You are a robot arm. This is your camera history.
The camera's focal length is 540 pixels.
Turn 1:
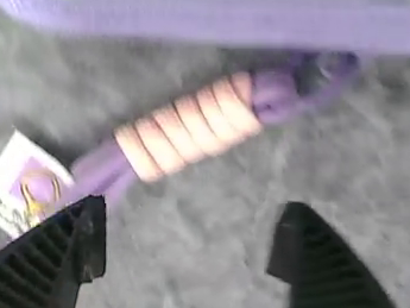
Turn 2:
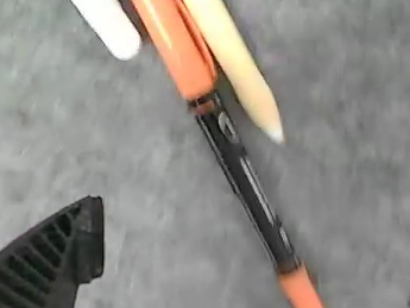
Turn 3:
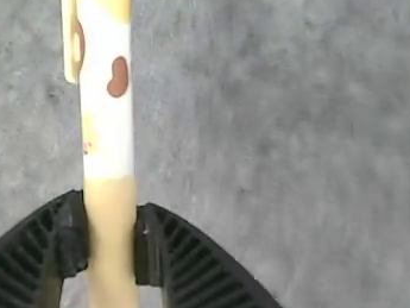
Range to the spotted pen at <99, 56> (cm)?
11.9 centimeters
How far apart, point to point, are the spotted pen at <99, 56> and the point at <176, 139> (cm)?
8.9 centimeters
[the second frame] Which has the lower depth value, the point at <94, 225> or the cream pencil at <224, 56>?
the point at <94, 225>
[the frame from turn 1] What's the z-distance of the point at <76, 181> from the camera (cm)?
16.1 centimeters
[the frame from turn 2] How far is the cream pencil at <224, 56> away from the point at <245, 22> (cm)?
1.6 centimeters
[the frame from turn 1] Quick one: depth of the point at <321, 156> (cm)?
15.8 centimeters
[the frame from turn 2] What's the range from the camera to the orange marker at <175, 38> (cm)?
17.9 centimeters
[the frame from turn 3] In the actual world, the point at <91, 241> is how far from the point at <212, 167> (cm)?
8.8 centimeters
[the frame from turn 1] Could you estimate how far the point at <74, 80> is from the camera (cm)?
14.6 centimeters
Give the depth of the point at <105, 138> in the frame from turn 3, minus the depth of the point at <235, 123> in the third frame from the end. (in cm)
-2.5 centimeters
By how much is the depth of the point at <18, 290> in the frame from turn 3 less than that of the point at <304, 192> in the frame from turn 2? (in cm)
11.4 centimeters
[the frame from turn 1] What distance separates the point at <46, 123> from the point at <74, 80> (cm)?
1.7 centimeters
